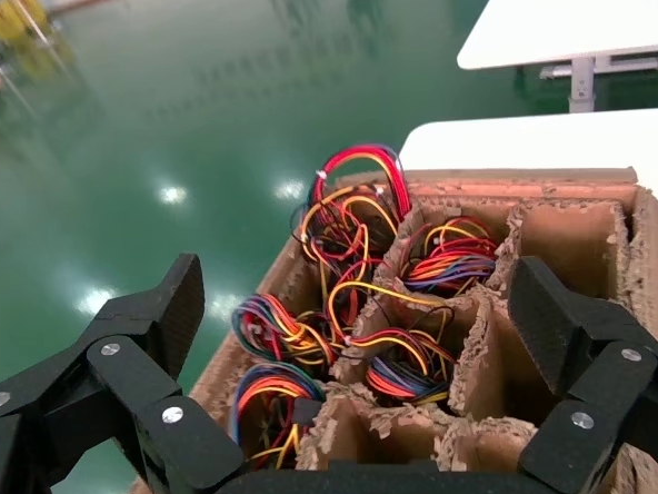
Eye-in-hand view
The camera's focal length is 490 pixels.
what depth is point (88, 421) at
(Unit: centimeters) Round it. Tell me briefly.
From where the picture was taken, point (88, 421) is about 10 centimeters away.
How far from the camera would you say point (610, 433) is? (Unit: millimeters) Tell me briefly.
The camera is separated from point (610, 433) by 81 millimeters.
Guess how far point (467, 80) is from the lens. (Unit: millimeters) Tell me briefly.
Point (467, 80) has a depth from the camera of 2664 millimeters.
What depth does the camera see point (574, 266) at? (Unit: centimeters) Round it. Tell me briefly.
The depth of point (574, 266) is 40 centimeters.
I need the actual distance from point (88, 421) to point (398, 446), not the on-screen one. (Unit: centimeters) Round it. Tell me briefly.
Going straight from point (88, 421) to point (398, 446) covers 26 centimeters.
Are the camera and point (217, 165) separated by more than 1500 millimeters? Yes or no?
Yes.
